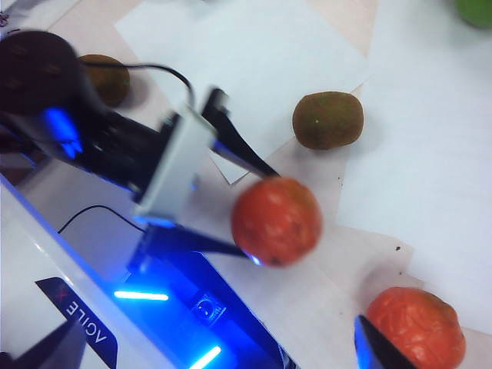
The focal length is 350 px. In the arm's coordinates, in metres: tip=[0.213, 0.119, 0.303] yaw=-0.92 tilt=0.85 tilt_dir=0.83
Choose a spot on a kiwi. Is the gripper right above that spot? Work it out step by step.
Kiwi: at (327, 118)
Spot straight below the gripper: (298, 295)
Error right in the picture ≈ 0.035 m
Error up in the picture ≈ 0.168 m
Picture right, in the arm's axes = (cos(yaw), sin(yaw)) = (cos(-0.92), sin(-0.92)) = (0.606, -0.796)
Picture up, in the arm's axes = (-sin(yaw), cos(yaw)) = (0.796, 0.606)
Move = error right × picture right + error up × picture up = 0.035 × (0.606, -0.796) + 0.168 × (0.796, 0.606) = (0.155, 0.074) m
New position = tip + move = (0.213, 0.119) + (0.155, 0.074) = (0.368, 0.193) m
Distance to move = √(0.155² + 0.074²) = 0.172 m
Lined up (within 0.02 m)? 0.172 ≥ 0.02, so no
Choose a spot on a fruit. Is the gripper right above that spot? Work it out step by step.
Fruit: at (277, 219)
Spot straight below the gripper: (298, 295)
Error right in the picture ≈ -0.006 m
Error up in the picture ≈ 0.057 m
Picture right, in the arm's axes = (cos(yaw), sin(yaw)) = (cos(-0.92), sin(-0.92)) = (0.606, -0.796)
Picture up, in the arm's axes = (-sin(yaw), cos(yaw)) = (0.796, 0.606)
Move = error right × picture right + error up × picture up = -0.006 × (0.606, -0.796) + 0.057 × (0.796, 0.606) = (0.042, 0.039) m
New position = tip + move = (0.213, 0.119) + (0.042, 0.039) = (0.255, 0.158) m
Distance to move = √(0.042² + 0.039²) = 0.057 m
Lined up (within 0.02 m)? 0.057 ≥ 0.02, so no
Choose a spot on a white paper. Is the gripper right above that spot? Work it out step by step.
White paper: at (270, 53)
Spot straight below the gripper: (298, 295)
Error right in the picture ≈ -0.030 m
Error up in the picture ≈ 0.283 m
Picture right, in the arm's axes = (cos(yaw), sin(yaw)) = (cos(-0.92), sin(-0.92)) = (0.606, -0.796)
Picture up, in the arm's axes = (-sin(yaw), cos(yaw)) = (0.796, 0.606)
Move = error right × picture right + error up × picture up = -0.030 × (0.606, -0.796) + 0.283 × (0.796, 0.606) = (0.207, 0.195) m
New position = tip + move = (0.213, 0.119) + (0.207, 0.195) = (0.420, 0.314) m
Distance to move = √(0.207² + 0.195²) = 0.284 m
Lined up (within 0.02 m)? 0.284 ≥ 0.02, so no
